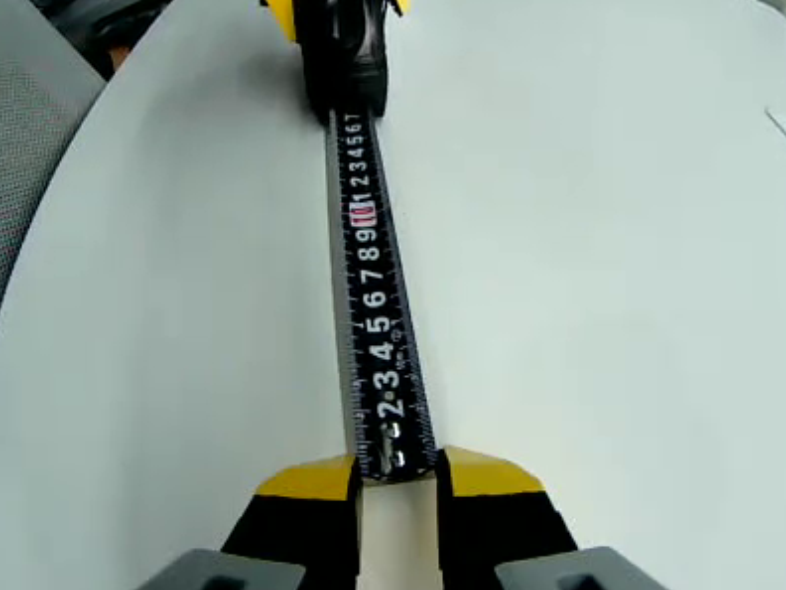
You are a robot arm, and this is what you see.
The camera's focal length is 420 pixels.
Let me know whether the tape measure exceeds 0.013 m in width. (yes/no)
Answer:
yes
